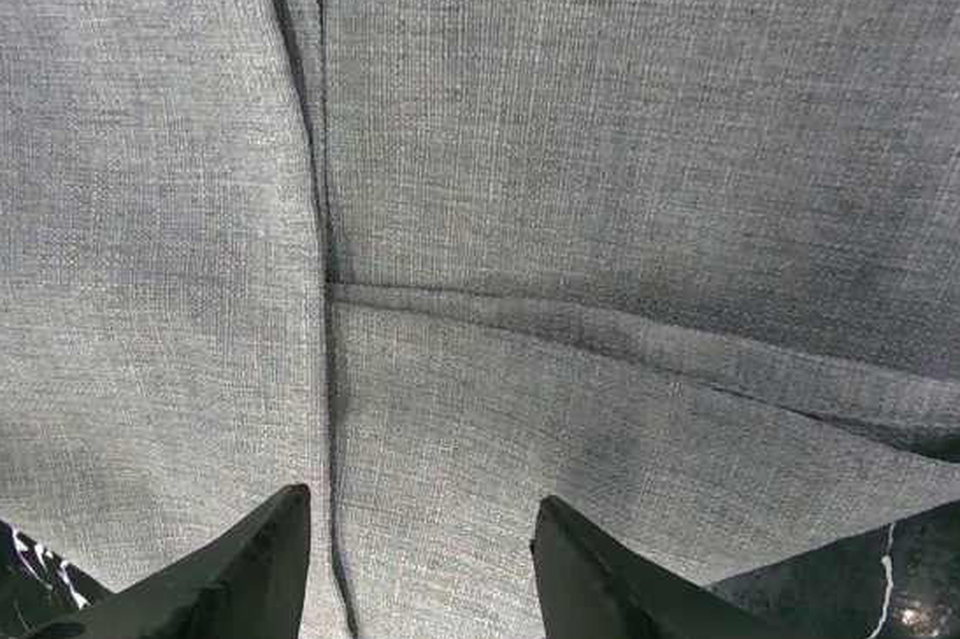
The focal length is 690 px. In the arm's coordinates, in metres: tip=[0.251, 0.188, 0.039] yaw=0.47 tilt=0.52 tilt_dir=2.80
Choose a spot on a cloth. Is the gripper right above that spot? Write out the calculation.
Cloth: at (639, 243)
Going straight down, the gripper lands at: (445, 461)
Gap right in the image ≈ 0.037 m
Gap up in the image ≈ 0.054 m
Image right, in the arm's axes = (cos(yaw), sin(yaw)) = (cos(0.47), sin(0.47)) = (0.892, 0.453)
Image up, in the arm's axes = (-sin(yaw), cos(yaw)) = (-0.453, 0.892)
Move = gap right × image right + gap up × image up = 0.037 × (0.892, 0.453) + 0.054 × (-0.453, 0.892) = (0.009, 0.065) m
Target = tip + move = (0.251, 0.188) + (0.009, 0.065) = (0.260, 0.253) m
Length of the move = √(0.009² + 0.065²) = 0.066 m
Lined up (within 0.02 m)? 0.066 ≥ 0.02, so no
